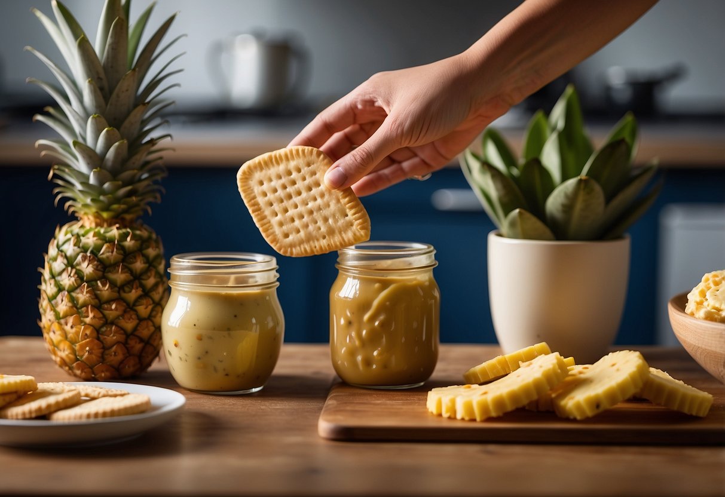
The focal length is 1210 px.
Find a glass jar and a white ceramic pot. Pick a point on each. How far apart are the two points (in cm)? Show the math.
Glass jar: at (385, 314), depth ≈ 86.6 cm
White ceramic pot: at (557, 293), depth ≈ 94.6 cm
Offset in the image plane ≈ 13.7 cm
Depth offset = 94.6 − 86.6 = 8.0 cm
Total distance = √(offset in the image plane² + depth offset²) = √(13.7² + 8.0²) = 15.9 cm
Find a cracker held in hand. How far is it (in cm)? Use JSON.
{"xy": [300, 203], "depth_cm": 89.3}
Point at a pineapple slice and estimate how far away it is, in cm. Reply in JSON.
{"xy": [499, 391], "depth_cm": 77.1}
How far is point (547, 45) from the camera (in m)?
1.00
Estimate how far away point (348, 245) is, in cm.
89.0
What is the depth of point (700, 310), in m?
0.82
